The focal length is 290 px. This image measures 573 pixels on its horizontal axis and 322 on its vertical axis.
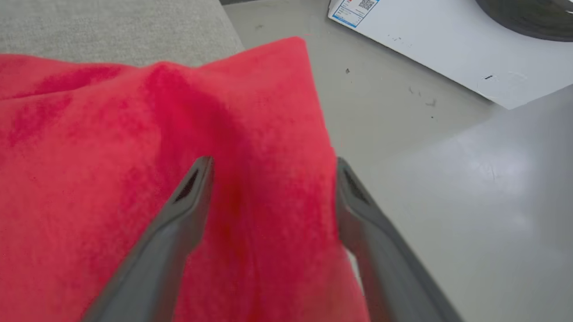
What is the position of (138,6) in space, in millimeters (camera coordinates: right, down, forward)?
(-92, -96, 163)

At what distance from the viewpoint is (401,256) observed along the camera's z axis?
0.072 m

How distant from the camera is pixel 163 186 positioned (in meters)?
0.124

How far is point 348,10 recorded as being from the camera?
71.4cm

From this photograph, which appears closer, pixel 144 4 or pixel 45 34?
pixel 45 34

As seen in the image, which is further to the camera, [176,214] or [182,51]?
[182,51]

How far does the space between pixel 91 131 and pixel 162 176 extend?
3.7cm

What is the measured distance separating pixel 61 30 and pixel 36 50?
0.018 meters

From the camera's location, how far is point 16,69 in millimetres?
111

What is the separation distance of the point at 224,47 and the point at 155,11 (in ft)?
0.156

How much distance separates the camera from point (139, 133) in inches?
5.05

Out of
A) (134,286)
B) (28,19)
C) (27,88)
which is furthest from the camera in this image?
(28,19)

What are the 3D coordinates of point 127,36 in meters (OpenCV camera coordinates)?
(-0.092, -0.072, 0.153)

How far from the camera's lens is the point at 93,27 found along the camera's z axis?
146 mm

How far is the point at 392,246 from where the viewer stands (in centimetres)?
7.5

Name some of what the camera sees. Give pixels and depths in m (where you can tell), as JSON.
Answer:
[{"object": "garment", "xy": [40, 175]}, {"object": "white washing machine", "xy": [417, 41], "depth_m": 0.787}]

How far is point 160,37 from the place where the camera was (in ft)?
0.530

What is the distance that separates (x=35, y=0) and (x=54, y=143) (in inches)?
3.57
